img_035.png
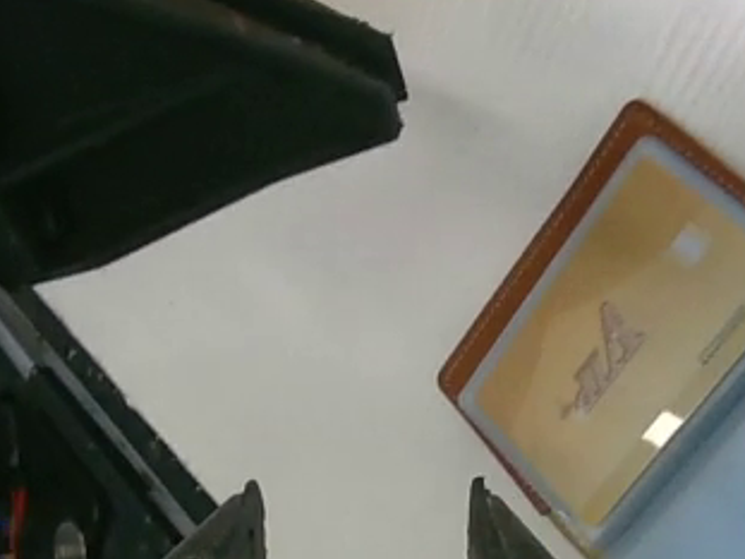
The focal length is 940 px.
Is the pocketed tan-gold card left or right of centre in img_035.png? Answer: right
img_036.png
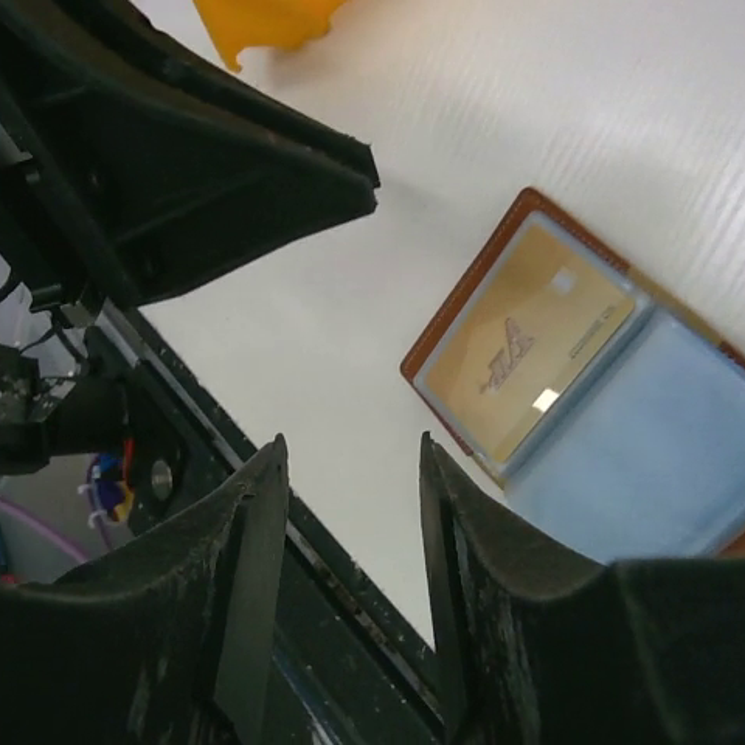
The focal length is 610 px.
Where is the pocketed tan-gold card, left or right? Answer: right
